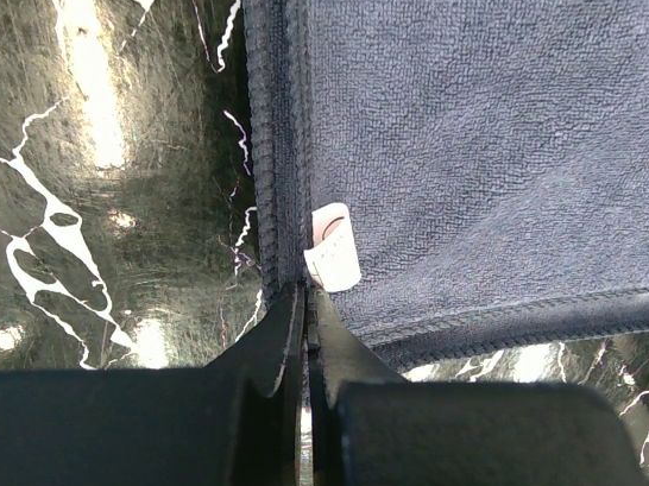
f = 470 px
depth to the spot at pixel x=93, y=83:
4.4 inches.
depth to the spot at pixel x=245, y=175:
5.3 inches.
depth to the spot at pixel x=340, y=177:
5.4 inches.
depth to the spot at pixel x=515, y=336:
7.3 inches.
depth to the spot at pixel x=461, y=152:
5.6 inches.
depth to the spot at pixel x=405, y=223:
5.9 inches.
